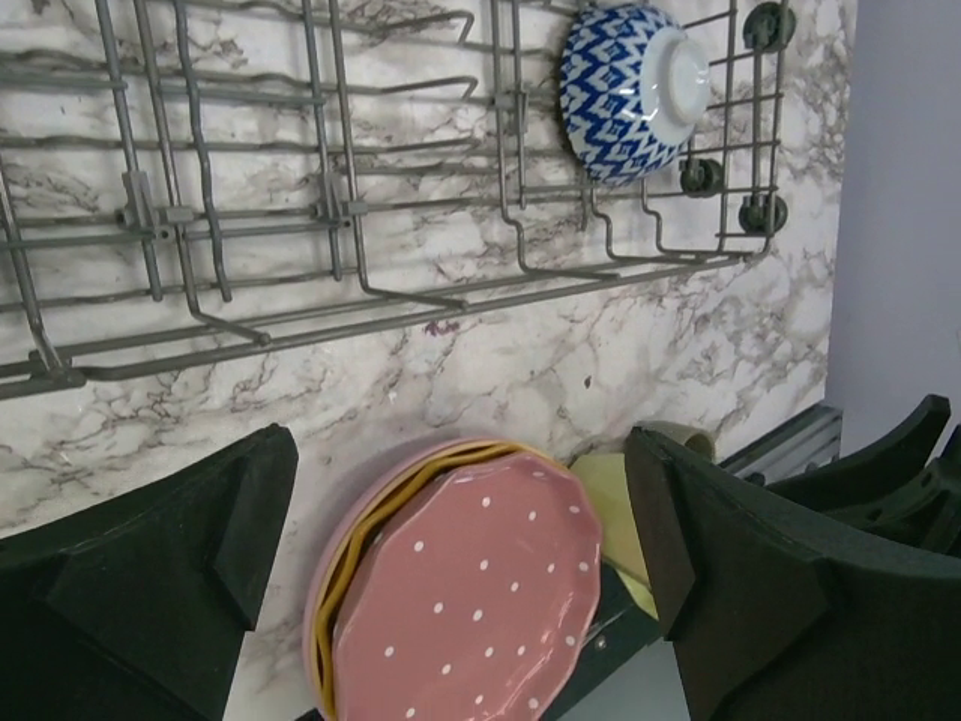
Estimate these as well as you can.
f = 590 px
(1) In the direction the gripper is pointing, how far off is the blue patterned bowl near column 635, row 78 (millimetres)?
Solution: ~276 millimetres
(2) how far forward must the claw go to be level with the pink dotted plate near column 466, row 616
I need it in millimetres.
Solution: ~28 millimetres
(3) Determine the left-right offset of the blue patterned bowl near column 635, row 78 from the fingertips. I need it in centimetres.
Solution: right: 9.7 centimetres
